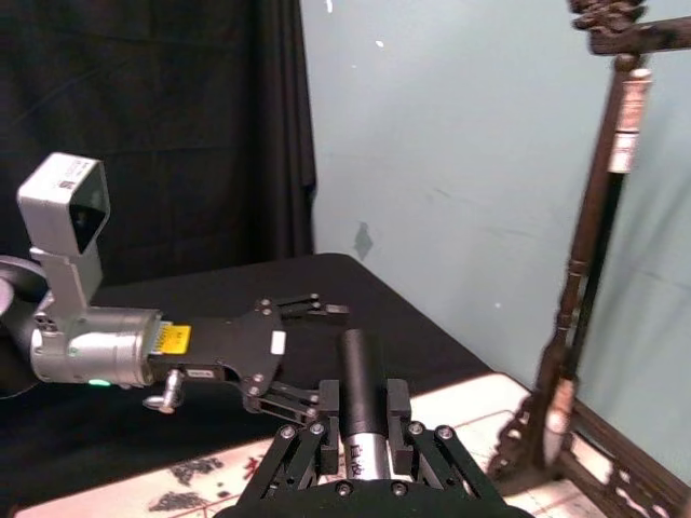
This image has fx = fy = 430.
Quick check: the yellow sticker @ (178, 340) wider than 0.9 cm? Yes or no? Yes
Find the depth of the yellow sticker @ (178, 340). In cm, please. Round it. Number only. 31
